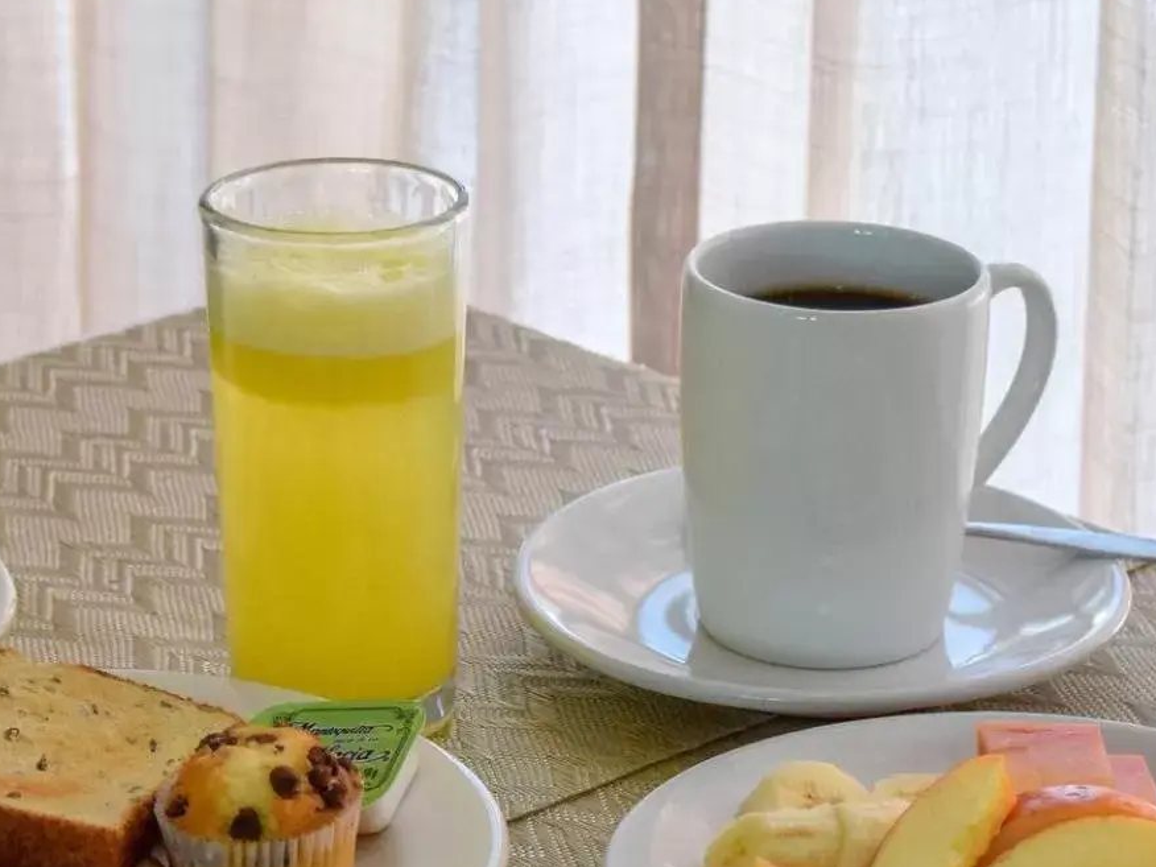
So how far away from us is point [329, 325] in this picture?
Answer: I'd say 103.3cm.
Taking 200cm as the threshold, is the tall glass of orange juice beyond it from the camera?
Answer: Nope.
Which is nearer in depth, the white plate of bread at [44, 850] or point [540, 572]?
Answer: I'd say the white plate of bread at [44, 850].
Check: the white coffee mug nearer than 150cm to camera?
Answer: Yep.
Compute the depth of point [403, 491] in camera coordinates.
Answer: Its depth is about 105.6cm.
